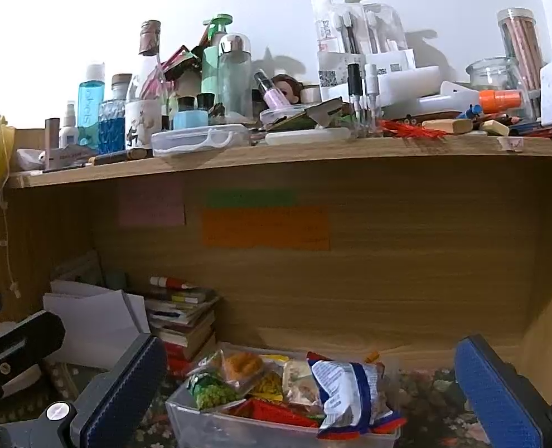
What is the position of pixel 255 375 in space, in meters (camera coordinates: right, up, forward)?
(-0.029, -0.188, 0.401)

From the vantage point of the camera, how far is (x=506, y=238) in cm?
41.2

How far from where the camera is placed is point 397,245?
0.47 m

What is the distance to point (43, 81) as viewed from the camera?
0.65 metres

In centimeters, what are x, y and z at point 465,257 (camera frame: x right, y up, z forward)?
(26.8, -4.5, 43.6)

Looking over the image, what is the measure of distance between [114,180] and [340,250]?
0.43 metres

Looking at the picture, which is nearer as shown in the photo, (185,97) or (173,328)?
(185,97)

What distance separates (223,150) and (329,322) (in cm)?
34.0

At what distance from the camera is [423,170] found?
1.430 ft

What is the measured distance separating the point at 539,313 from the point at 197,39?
68.3cm

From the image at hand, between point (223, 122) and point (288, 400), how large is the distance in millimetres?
336

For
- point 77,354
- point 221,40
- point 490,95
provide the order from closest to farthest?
1. point 490,95
2. point 221,40
3. point 77,354

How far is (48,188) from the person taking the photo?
1.677ft

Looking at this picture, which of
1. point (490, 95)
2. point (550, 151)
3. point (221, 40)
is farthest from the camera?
point (221, 40)

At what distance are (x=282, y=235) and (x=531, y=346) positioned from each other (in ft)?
1.37

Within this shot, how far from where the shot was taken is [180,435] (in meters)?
0.35

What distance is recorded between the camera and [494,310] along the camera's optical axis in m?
0.43

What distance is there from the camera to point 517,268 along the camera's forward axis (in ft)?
1.35

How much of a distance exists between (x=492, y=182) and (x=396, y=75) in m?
0.23

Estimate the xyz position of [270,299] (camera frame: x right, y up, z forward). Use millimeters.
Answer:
(-10, -119, 540)

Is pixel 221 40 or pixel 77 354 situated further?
pixel 77 354

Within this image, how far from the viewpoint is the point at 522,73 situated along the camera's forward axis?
31.3 cm
